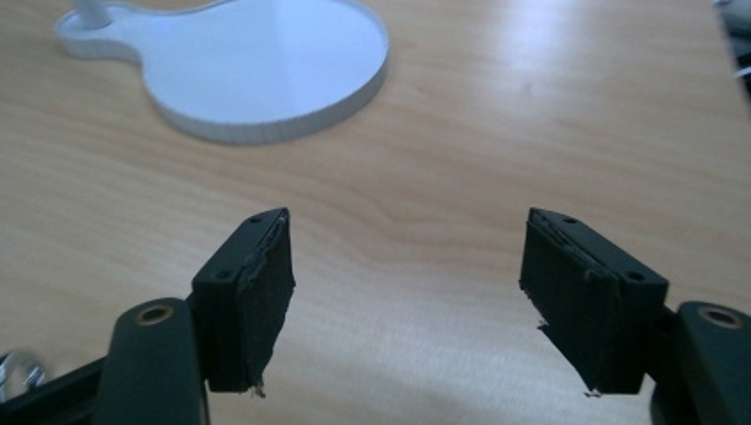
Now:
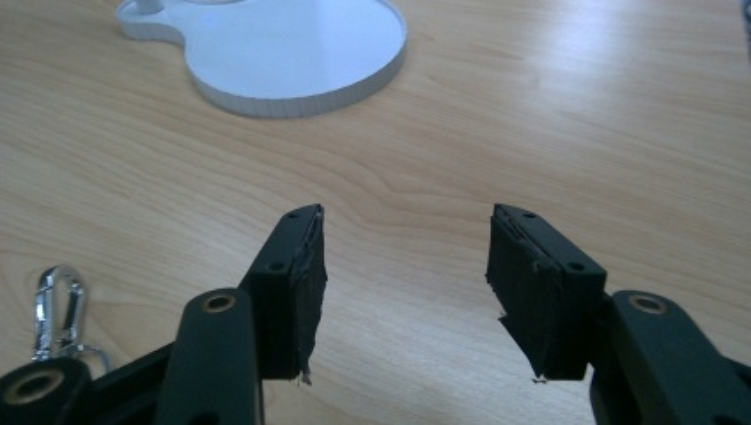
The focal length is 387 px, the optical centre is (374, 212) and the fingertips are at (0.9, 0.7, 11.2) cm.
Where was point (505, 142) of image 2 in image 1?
[506, 157]
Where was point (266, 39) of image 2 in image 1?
[234, 53]
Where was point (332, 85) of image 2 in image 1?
[314, 104]
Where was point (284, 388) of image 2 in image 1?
out of view
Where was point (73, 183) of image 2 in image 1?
[22, 236]
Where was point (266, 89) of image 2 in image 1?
[239, 112]
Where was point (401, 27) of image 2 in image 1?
[381, 34]
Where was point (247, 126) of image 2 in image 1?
[222, 156]
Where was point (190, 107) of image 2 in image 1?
[154, 136]
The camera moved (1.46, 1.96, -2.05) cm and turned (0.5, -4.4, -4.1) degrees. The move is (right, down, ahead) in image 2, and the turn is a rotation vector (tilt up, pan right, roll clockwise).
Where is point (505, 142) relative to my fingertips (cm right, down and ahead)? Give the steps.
Match in image 1: (506, 157)
Lens distortion: small
Corrected for the turn = (506, 157) rotated by (-0.5, 4.4, 4.1) degrees = (544, 170)
Disparity in x = 544 - 505 = 39 px
Pixels from centre = 544 - 374 = 170 px
Depth = (focal length · move right - pixels from centre · move ahead) / disparity = (387 · 1.46 - 170 · (-2.05)) / 39 = (565.02 - (-348.5)) / 39 = 913.52 / 39 = 23.4 cm
Right of the camera = (x - centre x) · depth / focal length = (505 - 374) · 23.4 / 387 = 7.9 cm
Down from the camera = (y - centre y) · depth / focal length = (142 - 212) · 23.4 / 387 = -4.2 cm
From the fingertips = (right, down, depth) - fingertips = (7.9, -4.2, 23.4) - (0.9, 0.7, 11.2) = (7.0, -4.9, 12.2) cm
Would closing now pinch that exact spot? no
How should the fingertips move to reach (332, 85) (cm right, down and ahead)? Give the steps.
Match in image 1: (314, 104)
Lens distortion: small
Corrected for the turn = (314, 104) rotated by (-0.5, 4.4, 4.1) degrees = (352, 106)
Disparity in y = 106 - 85 = 21 px
Pixels from centre = 106 - 212 = -106 px
Depth = (focal length · move down - pixels from centre · move ahead) / disparity = (387 · 1.96 - (-106) · (-2.05)) / 21 = (758.52 - 217.3) / 21 = 541.22 / 21 = 25.8 cm
Right of the camera = (x - centre x) · depth / focal length = (332 - 374) · 25.8 / 387 = -2.8 cm
Down from the camera = (y - centre y) · depth / focal length = (85 - 212) · 25.8 / 387 = -8.5 cm
From the fingertips = (right, down, depth) - fingertips = (-2.8, -8.5, 25.8) - (0.9, 0.7, 11.2) = (-3.7, -9.2, 14.6) cm
Would closing now pinch that exact spot? no
